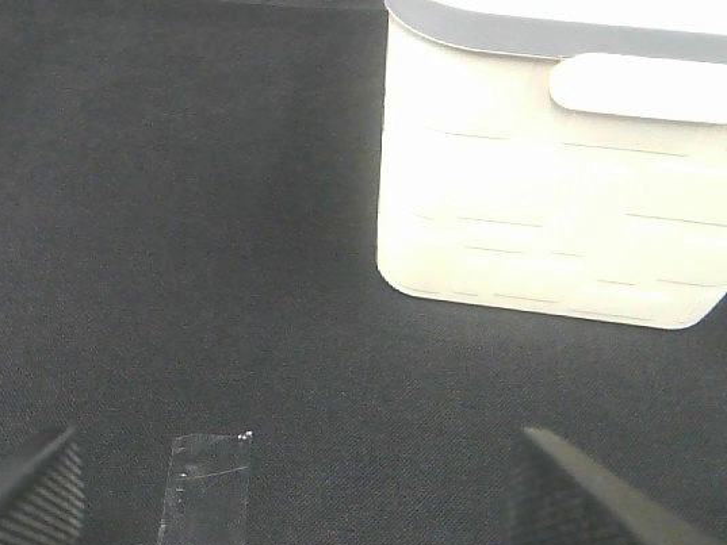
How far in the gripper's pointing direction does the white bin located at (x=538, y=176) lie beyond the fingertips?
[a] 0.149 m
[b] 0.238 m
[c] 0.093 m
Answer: b
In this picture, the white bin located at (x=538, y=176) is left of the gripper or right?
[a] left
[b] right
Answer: b
